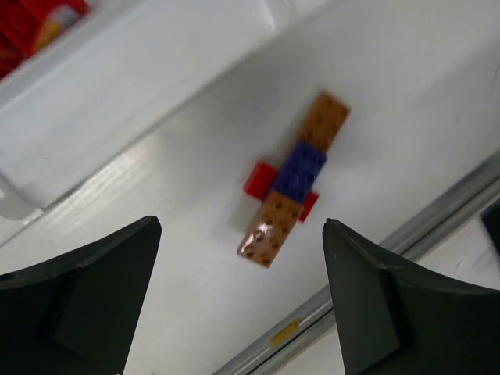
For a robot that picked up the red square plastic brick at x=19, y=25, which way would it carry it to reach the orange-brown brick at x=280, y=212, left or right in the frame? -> Right
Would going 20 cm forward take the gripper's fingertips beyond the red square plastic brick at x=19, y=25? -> Yep
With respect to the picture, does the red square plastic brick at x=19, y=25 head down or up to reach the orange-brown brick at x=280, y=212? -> Down
